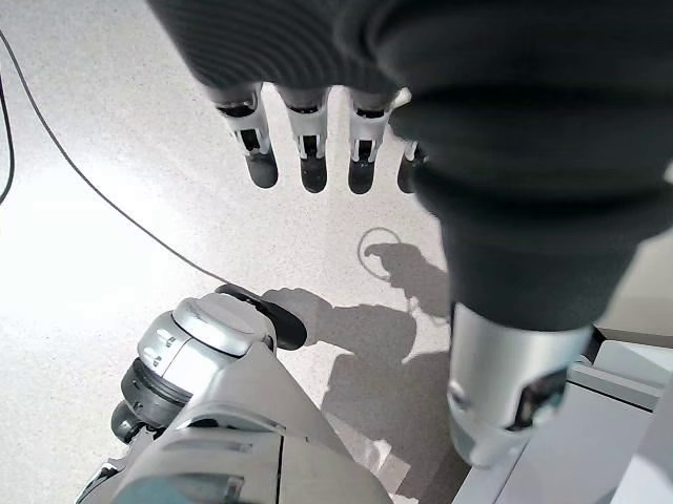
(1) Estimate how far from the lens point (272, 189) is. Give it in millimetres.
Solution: About 662 mm.
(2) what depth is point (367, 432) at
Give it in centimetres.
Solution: About 74.2 cm.
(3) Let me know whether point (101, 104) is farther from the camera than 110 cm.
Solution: No.
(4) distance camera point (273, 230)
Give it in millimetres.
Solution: About 661 mm.
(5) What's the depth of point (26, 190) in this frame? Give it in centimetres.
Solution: About 55.8 cm.
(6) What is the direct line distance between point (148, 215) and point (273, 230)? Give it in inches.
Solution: About 9.0 in.
